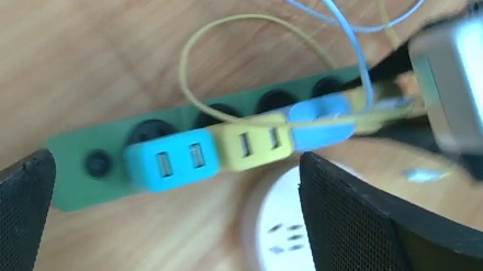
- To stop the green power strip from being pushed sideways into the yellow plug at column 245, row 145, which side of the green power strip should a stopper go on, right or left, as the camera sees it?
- right
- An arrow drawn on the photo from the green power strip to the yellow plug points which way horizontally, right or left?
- right
